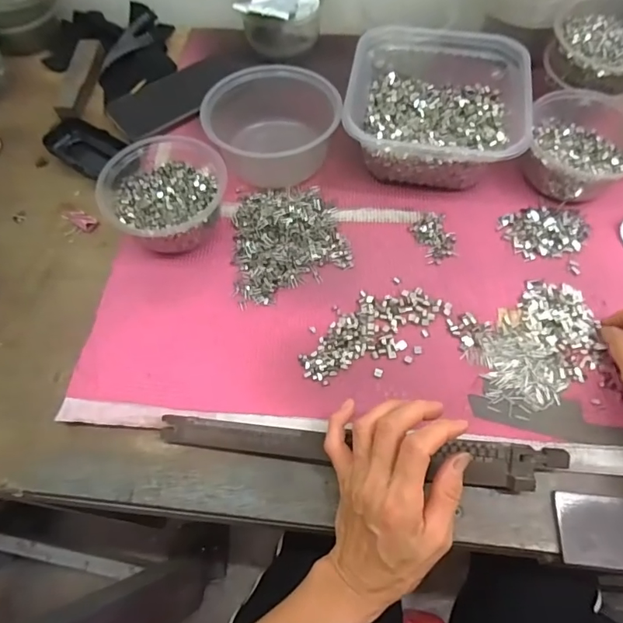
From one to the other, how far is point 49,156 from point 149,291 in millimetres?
236

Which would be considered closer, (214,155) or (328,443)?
(328,443)

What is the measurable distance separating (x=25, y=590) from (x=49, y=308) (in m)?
0.811

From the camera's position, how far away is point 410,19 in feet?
1.955

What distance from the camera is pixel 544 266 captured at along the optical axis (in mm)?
452

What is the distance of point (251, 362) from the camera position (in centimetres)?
41.8

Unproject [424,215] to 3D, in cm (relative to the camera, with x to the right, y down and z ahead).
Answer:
(11.4, -9.6, 48.1)

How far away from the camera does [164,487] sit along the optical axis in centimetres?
38.0

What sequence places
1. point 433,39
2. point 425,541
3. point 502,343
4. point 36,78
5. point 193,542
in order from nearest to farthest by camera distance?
point 425,541 → point 502,343 → point 433,39 → point 36,78 → point 193,542

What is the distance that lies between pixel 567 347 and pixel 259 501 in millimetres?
289

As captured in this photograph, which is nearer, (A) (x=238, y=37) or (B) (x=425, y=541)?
(B) (x=425, y=541)

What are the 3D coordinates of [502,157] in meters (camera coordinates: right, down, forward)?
(0.175, -0.141, 0.436)

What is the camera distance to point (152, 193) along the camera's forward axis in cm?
47.0

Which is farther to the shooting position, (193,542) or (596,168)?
(193,542)

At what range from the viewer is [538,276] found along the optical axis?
1.466ft

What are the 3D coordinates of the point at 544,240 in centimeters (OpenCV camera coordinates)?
(22.3, -6.8, 45.9)

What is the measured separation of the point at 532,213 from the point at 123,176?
40.2 cm

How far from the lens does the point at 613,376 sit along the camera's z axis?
396mm

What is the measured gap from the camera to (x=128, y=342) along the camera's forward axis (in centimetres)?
42.7

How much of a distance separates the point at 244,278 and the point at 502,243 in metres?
0.252

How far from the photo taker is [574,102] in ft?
1.666

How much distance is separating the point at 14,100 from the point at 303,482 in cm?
55.8

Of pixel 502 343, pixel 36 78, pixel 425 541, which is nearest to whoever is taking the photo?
pixel 425 541
